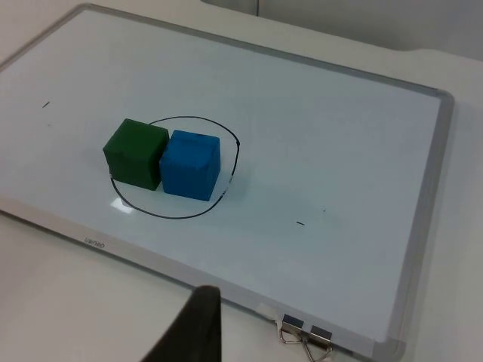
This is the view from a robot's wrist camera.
straight-line distance the blue cube at column 190, row 164 to the whiteboard at column 311, row 235 - 14.1 cm.
grip width for the green cube at column 134, row 148 - 5.6 cm.
distance camera to the green cube at column 134, row 148 - 46.8 cm.
